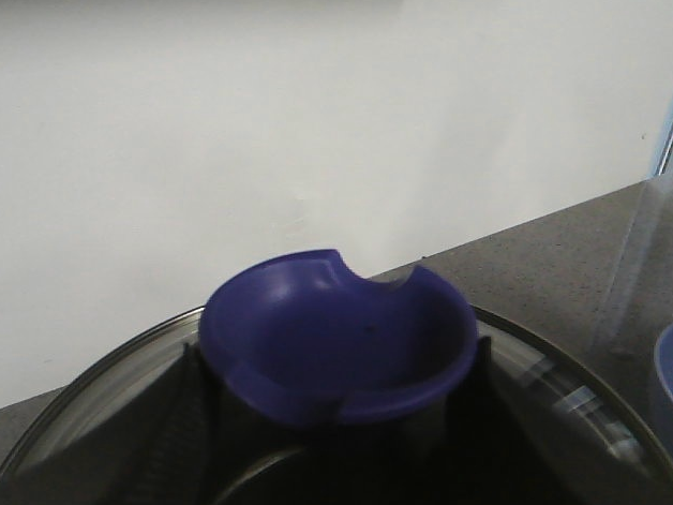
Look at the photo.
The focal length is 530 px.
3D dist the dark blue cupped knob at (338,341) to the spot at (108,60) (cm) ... 26.2
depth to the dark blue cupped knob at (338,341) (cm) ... 11.8
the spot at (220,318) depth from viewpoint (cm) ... 11.0
